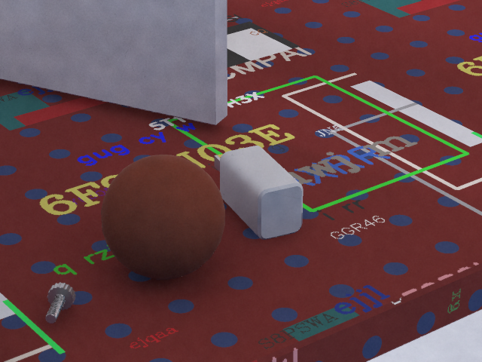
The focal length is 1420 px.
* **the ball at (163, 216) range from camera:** 0.619 m
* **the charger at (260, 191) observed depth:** 0.672 m
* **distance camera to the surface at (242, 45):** 0.904 m
